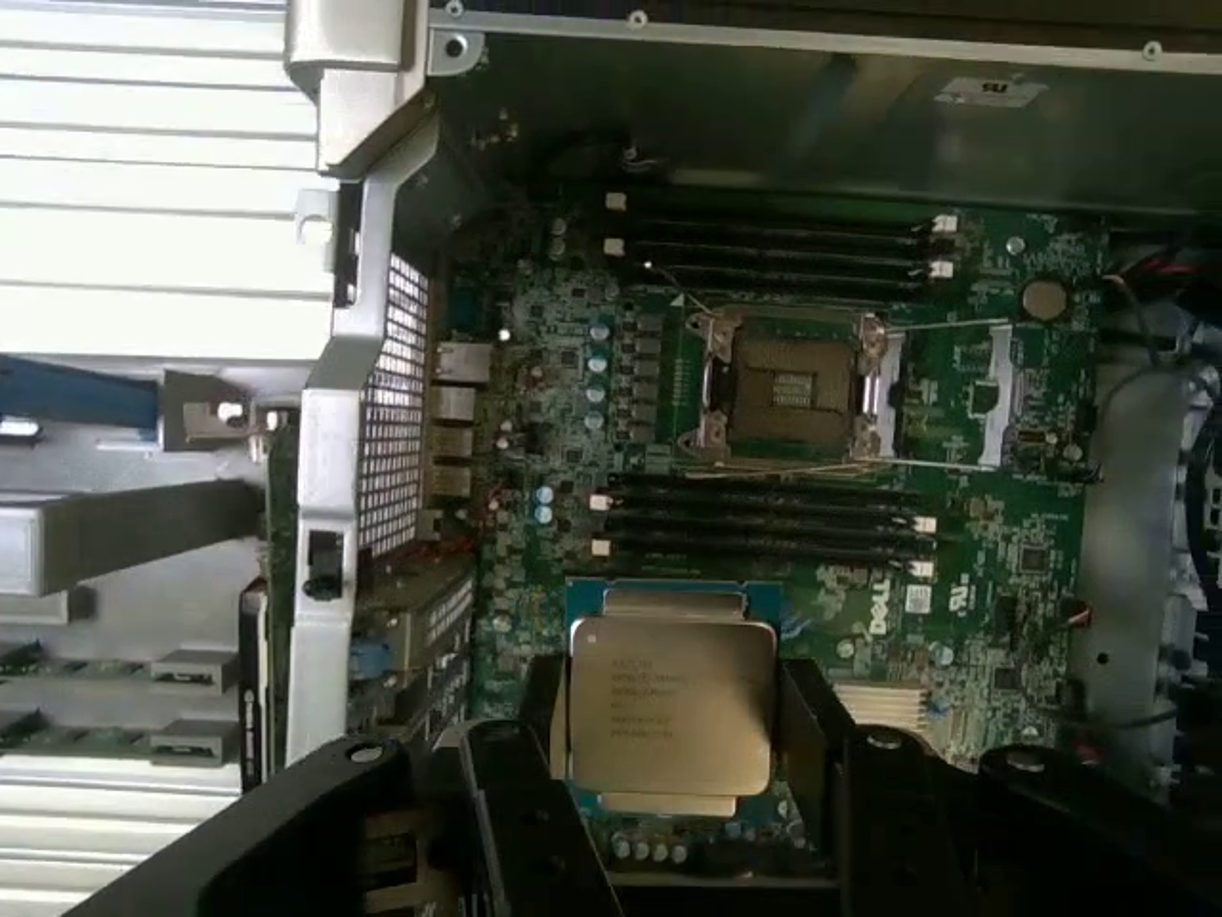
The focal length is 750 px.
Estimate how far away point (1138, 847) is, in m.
0.08
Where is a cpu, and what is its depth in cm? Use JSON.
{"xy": [673, 717], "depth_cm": 13.8}
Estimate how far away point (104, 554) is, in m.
0.27
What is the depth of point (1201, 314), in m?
0.36
